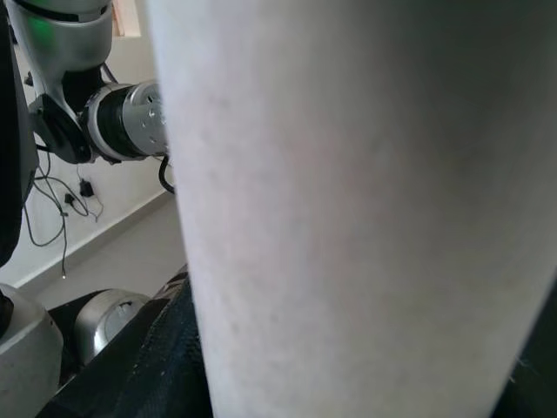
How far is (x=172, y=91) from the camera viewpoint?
0.050 meters

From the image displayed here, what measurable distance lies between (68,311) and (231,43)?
1.476ft

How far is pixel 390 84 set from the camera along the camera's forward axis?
0.042m

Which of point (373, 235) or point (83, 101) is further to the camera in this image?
point (83, 101)

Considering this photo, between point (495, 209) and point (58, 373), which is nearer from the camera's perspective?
point (495, 209)

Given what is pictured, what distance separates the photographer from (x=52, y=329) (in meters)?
0.355

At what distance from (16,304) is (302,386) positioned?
15.41 inches

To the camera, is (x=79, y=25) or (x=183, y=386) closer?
(x=183, y=386)

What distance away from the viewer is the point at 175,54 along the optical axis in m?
0.047

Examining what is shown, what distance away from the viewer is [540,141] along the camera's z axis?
0.146ft

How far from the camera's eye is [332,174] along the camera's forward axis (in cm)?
4.7

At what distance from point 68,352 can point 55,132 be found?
0.231 m

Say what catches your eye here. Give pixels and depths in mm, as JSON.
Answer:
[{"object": "leg", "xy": [347, 209], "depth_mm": 48}]

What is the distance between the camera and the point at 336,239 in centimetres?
5.0

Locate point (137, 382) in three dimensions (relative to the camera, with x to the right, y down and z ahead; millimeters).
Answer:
(-24, 30, 60)

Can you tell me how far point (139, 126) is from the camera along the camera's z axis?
311 millimetres

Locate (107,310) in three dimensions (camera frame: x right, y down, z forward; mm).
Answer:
(-195, 118, 400)
